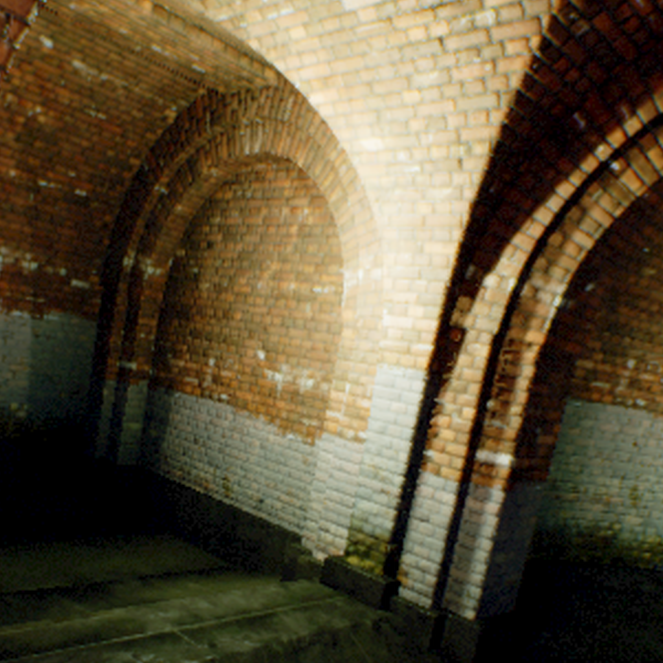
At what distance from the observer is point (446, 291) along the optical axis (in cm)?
543

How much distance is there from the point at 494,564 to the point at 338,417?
73.3 inches

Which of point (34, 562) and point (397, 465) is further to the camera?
point (34, 562)

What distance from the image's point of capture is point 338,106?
18.6ft

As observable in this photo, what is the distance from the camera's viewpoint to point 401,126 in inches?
212

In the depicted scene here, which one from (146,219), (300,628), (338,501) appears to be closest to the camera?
(300,628)

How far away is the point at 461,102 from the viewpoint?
5036mm

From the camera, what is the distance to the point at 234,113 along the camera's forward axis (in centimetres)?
756

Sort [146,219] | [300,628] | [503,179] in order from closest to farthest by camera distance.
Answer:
[300,628]
[503,179]
[146,219]

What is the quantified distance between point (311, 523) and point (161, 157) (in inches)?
178

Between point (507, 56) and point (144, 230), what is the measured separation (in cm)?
507

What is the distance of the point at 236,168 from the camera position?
8.00 meters

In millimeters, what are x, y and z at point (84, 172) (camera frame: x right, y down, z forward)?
(-2815, -1729, 8163)

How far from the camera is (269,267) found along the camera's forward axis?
7583 mm

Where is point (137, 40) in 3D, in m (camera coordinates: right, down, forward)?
(-1.74, -2.47, 6.61)

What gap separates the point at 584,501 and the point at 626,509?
0.59 meters

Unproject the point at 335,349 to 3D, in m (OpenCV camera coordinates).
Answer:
(0.01, 0.21, 6.84)

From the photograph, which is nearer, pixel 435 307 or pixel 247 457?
pixel 435 307

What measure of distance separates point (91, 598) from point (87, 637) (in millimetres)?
1500

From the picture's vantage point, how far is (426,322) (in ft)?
18.1

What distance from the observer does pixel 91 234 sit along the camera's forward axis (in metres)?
8.57

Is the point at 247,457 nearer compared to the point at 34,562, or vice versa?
the point at 34,562

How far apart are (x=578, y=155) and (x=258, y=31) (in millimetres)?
2418
